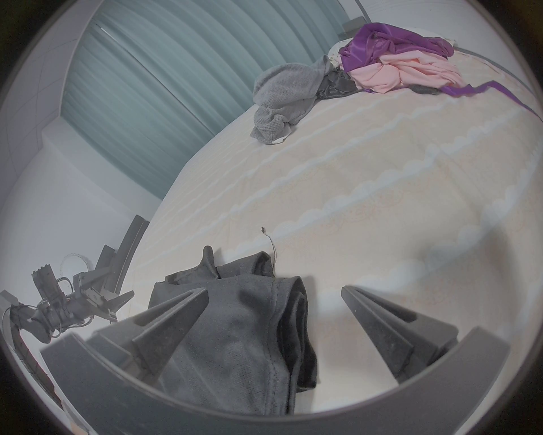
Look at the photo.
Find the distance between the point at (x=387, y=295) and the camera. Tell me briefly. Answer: Relative to the camera, the point at (x=387, y=295) sits at a depth of 7 centimetres.
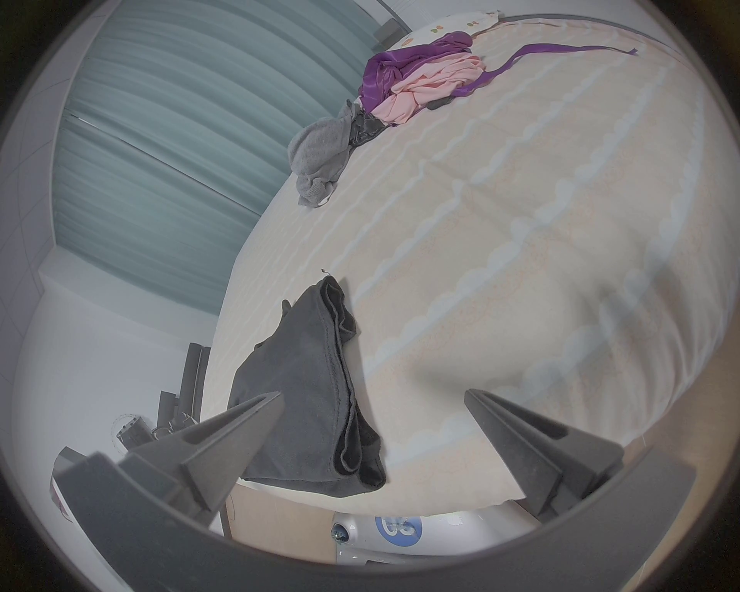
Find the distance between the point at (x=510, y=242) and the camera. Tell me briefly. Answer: Relative to the camera, the point at (x=510, y=242) sits at a depth of 12 centimetres.
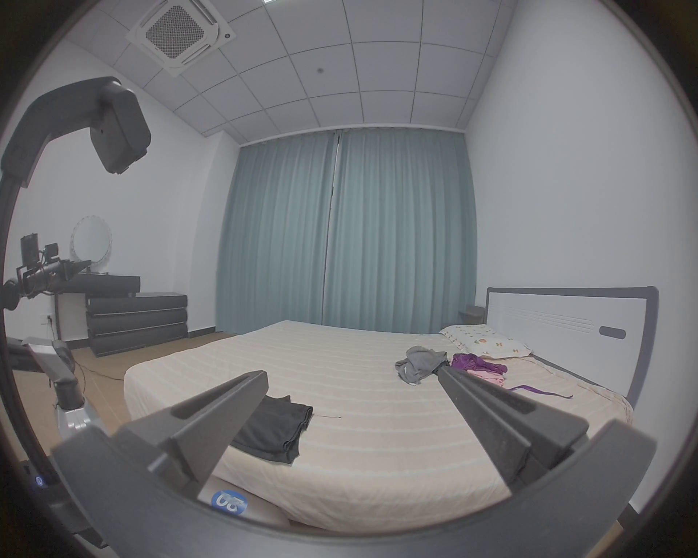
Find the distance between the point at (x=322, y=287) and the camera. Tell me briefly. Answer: Relative to the camera, the point at (x=322, y=287) sits at a depth of 211 centimetres.
